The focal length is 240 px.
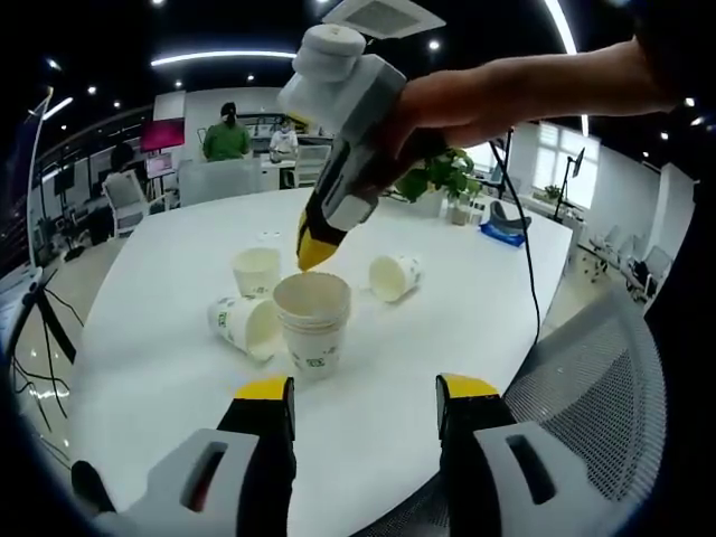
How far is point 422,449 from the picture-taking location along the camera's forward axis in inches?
6.87

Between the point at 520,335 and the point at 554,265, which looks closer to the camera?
the point at 520,335

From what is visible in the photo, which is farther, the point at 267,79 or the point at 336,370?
the point at 267,79

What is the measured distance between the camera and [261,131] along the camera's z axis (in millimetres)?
3855

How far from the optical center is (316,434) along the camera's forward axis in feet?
0.600

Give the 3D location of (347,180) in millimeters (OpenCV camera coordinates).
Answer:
(-13, -63, 161)

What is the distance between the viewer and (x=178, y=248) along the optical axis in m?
0.477

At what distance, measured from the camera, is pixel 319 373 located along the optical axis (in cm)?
23.9

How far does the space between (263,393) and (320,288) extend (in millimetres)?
152

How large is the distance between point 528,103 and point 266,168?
115.82 inches

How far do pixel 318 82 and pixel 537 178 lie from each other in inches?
221.97

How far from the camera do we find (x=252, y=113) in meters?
3.572

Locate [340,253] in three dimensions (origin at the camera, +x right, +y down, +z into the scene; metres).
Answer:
(-0.055, -0.036, 0.526)

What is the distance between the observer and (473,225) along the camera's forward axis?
2.804 feet

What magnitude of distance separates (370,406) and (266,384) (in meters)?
0.166

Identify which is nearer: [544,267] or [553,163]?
[544,267]

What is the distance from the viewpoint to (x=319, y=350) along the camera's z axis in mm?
216

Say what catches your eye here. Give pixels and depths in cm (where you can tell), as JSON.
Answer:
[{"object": "upright cup", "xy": [256, 271], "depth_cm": 28.2}, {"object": "tipped cup", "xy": [244, 326], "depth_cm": 22.8}, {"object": "round white table", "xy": [169, 369]}]
